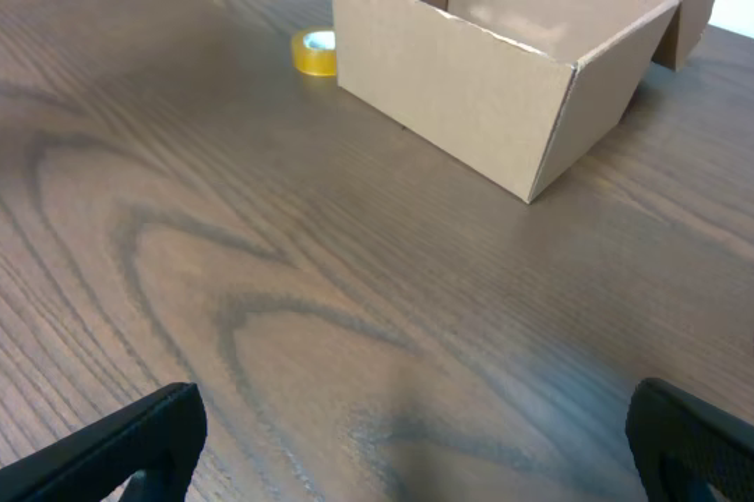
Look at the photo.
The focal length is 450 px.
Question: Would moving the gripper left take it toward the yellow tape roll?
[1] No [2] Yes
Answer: [2]

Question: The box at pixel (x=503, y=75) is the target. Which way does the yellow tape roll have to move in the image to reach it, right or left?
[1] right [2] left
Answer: [1]

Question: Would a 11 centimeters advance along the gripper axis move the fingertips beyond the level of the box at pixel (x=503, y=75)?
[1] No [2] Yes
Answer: [1]

